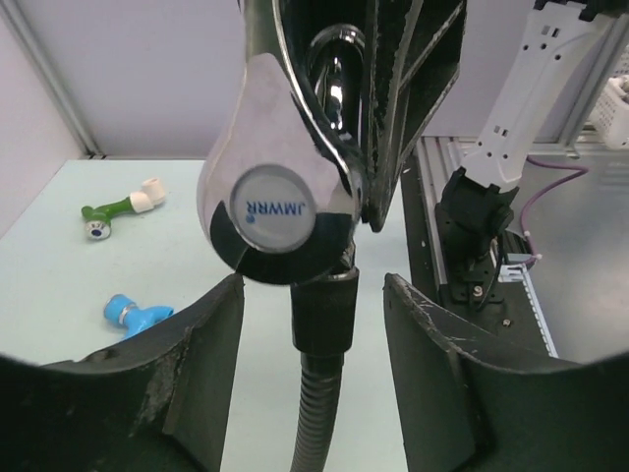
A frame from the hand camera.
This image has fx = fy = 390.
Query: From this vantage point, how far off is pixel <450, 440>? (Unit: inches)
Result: ~3.1in.
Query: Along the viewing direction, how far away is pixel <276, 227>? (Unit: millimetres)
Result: ~70mm.
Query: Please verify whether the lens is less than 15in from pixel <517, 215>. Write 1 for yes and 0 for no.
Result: 0
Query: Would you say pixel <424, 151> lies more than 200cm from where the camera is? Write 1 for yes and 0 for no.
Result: 0
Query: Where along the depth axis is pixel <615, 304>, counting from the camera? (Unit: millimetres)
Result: ~518mm.
